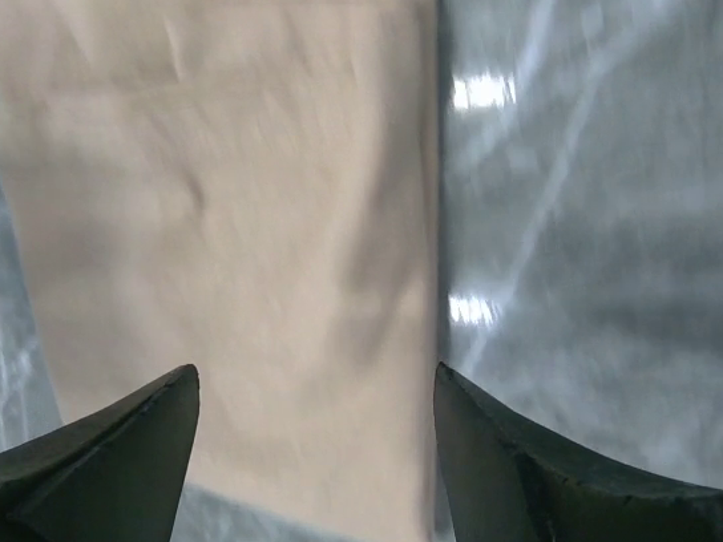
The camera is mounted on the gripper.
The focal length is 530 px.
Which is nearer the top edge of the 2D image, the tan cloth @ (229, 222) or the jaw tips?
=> the tan cloth @ (229, 222)
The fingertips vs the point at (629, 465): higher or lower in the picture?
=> higher
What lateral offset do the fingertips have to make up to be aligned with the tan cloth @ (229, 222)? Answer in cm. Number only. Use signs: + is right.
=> -3.9
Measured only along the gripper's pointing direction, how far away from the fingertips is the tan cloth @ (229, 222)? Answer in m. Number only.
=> 0.092
